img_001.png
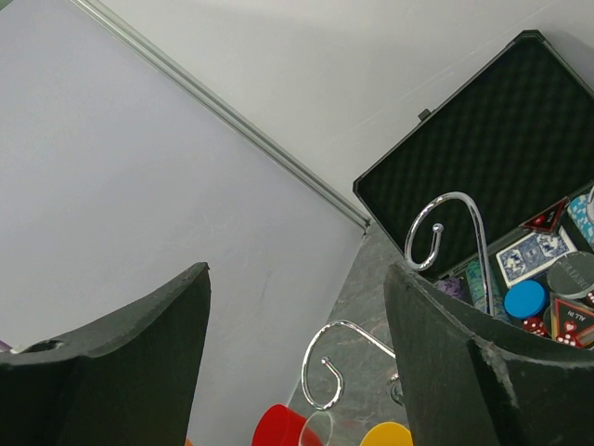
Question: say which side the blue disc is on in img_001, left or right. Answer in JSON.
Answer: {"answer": "right"}

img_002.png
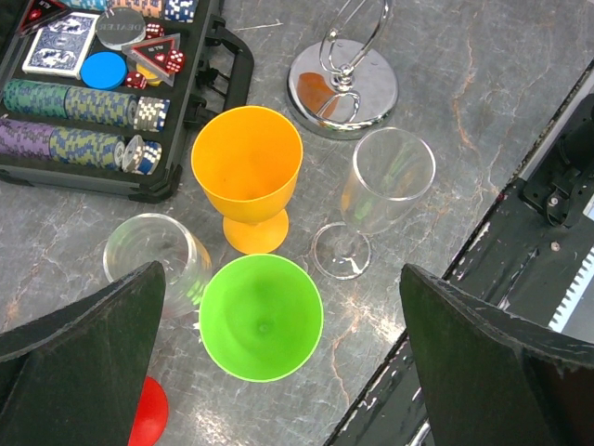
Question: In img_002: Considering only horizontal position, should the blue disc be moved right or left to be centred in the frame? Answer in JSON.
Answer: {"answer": "right"}

